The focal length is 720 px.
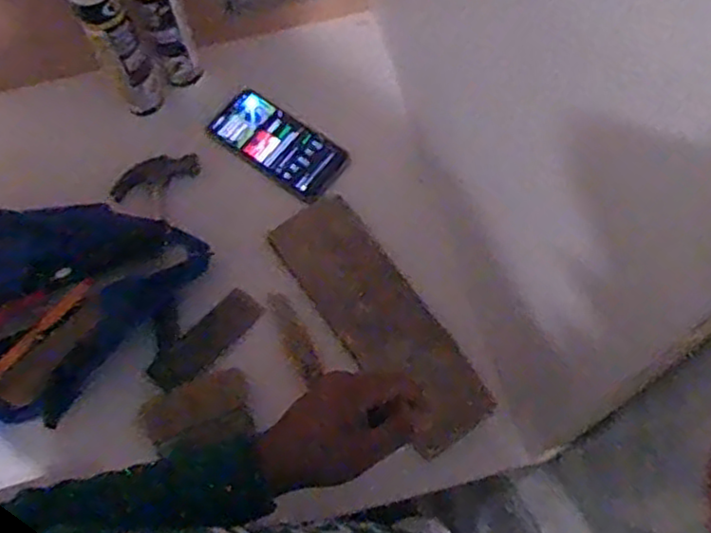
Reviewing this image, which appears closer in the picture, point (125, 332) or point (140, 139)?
point (125, 332)

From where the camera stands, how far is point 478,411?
28.55 inches

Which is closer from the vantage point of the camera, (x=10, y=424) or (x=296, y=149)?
(x=10, y=424)

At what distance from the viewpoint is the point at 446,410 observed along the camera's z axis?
0.732 m

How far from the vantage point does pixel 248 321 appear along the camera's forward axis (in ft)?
2.542

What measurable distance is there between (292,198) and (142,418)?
29.0cm

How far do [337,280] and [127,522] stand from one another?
35.3 centimetres

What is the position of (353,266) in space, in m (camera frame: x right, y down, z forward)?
(-0.002, -0.001, 0.798)

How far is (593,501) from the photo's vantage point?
689 mm

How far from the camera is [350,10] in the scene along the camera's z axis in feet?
2.955

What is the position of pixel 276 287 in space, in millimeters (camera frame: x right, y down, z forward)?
(-86, 23, 785)

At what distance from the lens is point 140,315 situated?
2.479 ft

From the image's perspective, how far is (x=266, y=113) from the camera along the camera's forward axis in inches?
34.26

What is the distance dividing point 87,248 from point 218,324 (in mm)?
156

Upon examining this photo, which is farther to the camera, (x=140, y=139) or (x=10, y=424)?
(x=140, y=139)

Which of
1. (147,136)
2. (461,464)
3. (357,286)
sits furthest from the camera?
(147,136)

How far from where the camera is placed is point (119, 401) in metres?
0.740

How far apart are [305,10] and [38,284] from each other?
1.468 feet

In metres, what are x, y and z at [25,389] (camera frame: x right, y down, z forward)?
(-0.329, 0.123, 0.720)

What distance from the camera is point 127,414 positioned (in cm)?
74.0

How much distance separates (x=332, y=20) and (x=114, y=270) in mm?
409

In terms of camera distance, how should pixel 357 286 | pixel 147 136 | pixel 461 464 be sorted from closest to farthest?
pixel 461 464 → pixel 357 286 → pixel 147 136

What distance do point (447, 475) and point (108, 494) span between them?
0.329 meters
